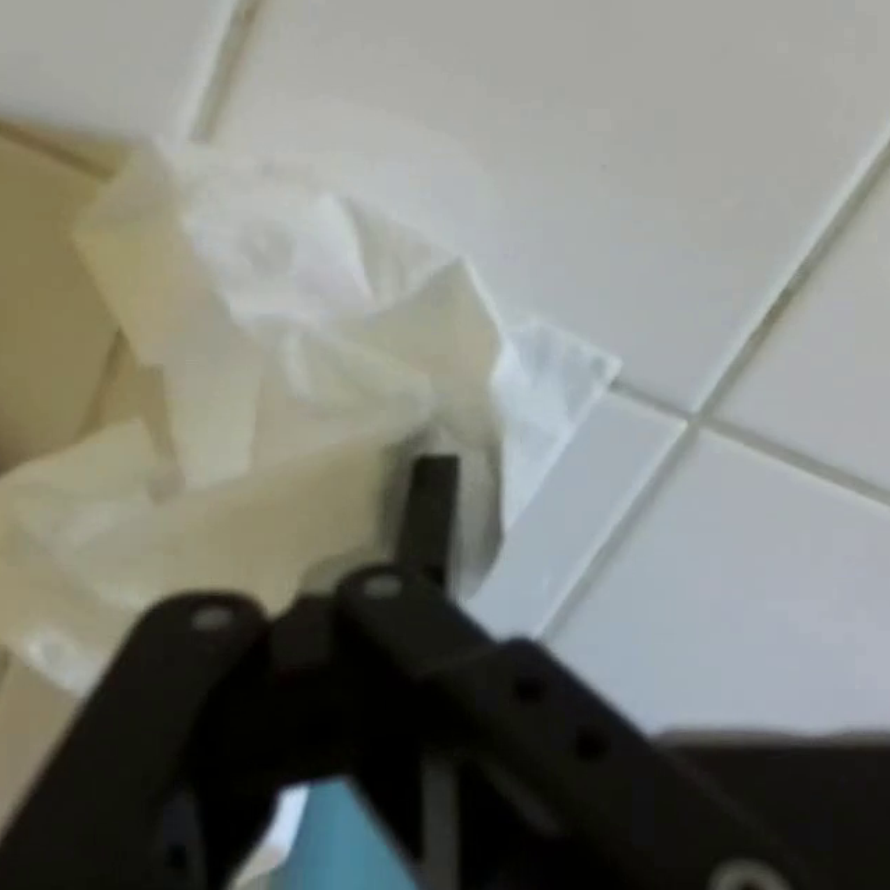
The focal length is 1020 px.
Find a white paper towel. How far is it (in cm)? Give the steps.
Location: (339, 355)
Endpoints: (91, 685), (396, 223)
Size in pixels = √((396 - 91)² + (685 - 223)²) = 554 px
Physical size ≈ 9.6 cm
Depth = focal length × physical size / size in pixels = 1020 × 9.6 / 554 = 17.7 cm
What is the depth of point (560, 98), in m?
0.18
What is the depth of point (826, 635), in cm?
24.9
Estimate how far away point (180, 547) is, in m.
0.17
